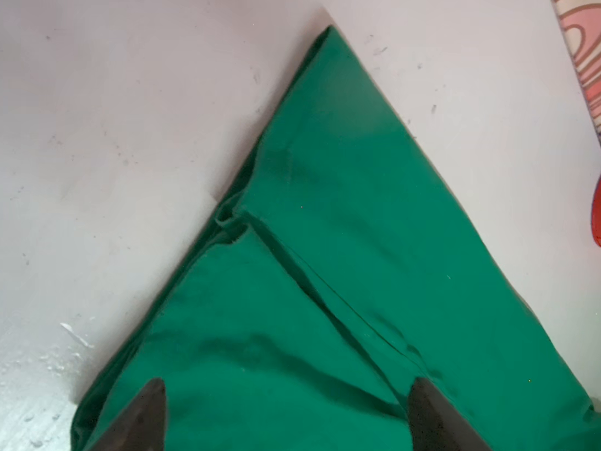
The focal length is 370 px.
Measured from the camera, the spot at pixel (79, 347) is six inches away.
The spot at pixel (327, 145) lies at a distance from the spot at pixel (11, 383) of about seven inches.
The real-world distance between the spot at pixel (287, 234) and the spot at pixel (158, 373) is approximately three inches.
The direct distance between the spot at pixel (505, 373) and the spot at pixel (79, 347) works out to fourteen inches.
